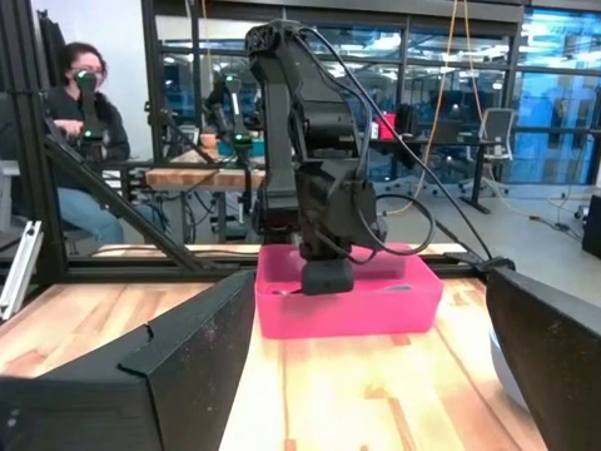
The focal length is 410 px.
Q1. How far forward, along the gripper's axis, is the pink bin near [390, 306] from the tips of the jaws in millimeters?
A1. approx. 372 millimetres

Q2. Move the end effector until it points at the pink bin near [390, 306] — how far in each direction, sideways and vertical in millimeters?
A2. 51 millimetres to the right, 239 millimetres down

